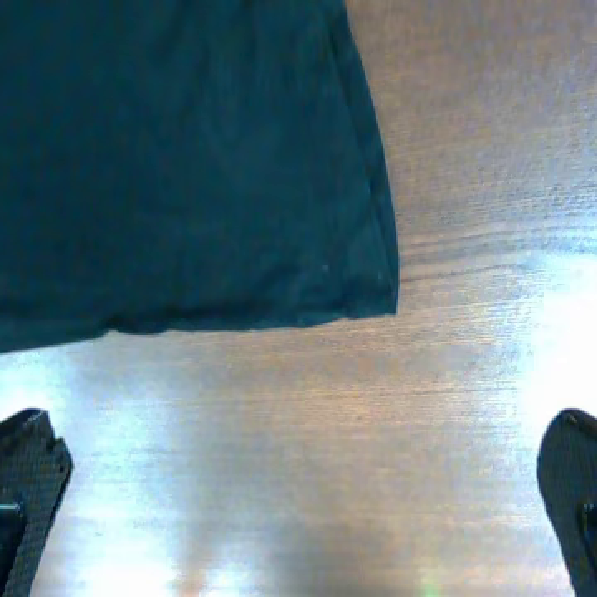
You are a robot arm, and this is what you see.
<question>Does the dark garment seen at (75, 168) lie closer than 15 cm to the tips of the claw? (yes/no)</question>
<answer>no</answer>
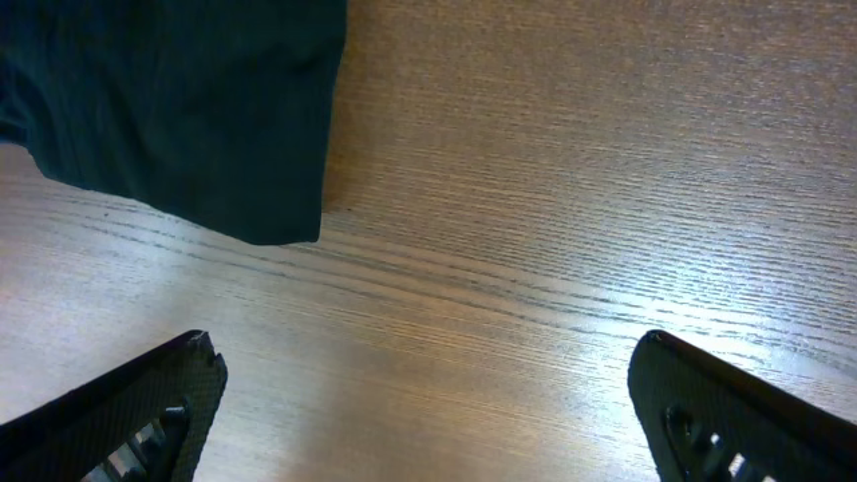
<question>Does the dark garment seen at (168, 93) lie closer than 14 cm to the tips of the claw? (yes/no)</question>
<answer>no</answer>
